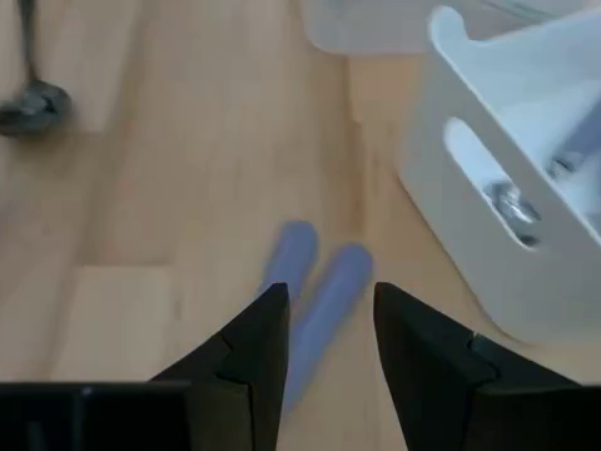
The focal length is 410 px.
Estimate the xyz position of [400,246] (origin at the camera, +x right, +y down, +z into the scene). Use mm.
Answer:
(49, 10, 200)

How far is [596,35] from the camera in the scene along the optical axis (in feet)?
0.738

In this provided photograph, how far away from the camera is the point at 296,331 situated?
0.172 metres

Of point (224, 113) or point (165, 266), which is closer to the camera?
point (165, 266)

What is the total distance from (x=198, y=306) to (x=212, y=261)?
22mm

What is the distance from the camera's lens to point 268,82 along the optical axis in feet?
0.809

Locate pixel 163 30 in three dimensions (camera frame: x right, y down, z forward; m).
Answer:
(-0.089, -0.127, 0.263)

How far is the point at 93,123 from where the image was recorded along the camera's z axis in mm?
224

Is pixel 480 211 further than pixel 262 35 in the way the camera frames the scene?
No

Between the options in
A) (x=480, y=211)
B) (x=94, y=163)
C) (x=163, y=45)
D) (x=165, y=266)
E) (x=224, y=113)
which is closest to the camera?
(x=480, y=211)

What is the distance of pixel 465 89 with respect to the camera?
14.0cm

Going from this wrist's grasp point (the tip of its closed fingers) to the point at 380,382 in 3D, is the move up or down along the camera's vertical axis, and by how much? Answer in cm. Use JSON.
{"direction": "down", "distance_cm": 4.7}

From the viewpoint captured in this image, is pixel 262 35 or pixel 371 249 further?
pixel 262 35

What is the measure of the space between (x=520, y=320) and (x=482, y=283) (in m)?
0.021

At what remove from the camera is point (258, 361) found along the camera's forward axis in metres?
0.064

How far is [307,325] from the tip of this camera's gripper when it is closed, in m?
0.068

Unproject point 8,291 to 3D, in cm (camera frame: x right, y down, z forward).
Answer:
(-13.0, 2.9, 17.8)

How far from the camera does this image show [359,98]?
24.5 centimetres

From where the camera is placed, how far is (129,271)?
0.186 m

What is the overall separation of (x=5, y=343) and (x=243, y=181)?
0.416 feet

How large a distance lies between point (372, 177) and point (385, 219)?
0.026 m

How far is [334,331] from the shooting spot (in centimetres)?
17.8

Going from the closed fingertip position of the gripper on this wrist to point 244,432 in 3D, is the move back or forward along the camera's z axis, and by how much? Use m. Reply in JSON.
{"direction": "back", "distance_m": 0.055}

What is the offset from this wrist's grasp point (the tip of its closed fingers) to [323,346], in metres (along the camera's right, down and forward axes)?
(-0.001, 0.033, 0.064)

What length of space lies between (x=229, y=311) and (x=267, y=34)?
0.609 ft

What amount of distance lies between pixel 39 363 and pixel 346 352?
127 mm

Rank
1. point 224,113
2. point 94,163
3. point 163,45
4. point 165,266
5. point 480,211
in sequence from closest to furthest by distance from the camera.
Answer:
point 480,211 < point 165,266 < point 94,163 < point 224,113 < point 163,45
